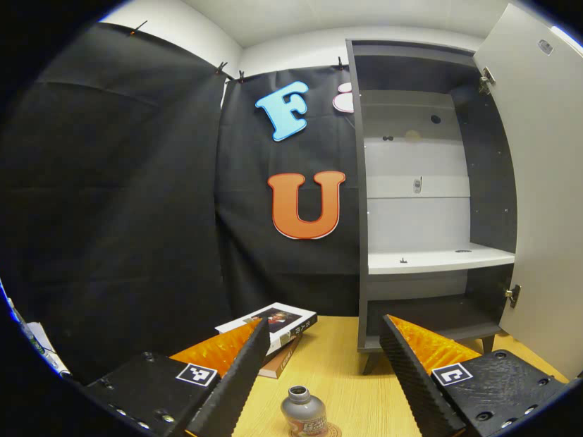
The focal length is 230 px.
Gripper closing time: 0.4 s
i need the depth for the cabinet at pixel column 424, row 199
57.8 centimeters
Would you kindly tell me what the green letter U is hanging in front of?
The U is orange, not green; it's in front of black fabric.
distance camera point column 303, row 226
84.5 centimeters
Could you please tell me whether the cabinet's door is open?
Yes, the cabinet's door is open.
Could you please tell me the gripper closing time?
The gripper closing time is 0.4 s.
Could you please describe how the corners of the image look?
Dark, with curved vignetting
